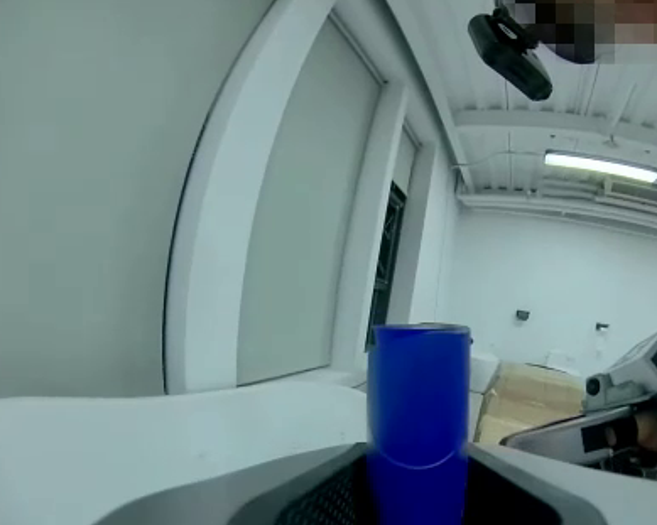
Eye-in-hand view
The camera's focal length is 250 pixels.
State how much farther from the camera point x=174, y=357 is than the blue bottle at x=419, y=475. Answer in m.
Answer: 0.80 m
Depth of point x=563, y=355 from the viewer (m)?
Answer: 1.90 m
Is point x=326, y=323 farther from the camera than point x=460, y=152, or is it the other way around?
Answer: Point x=460, y=152
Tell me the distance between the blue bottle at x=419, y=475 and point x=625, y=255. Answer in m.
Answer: 4.06 m
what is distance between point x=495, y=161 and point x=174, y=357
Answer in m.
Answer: 3.42 m
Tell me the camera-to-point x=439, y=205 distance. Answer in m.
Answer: 2.58 m
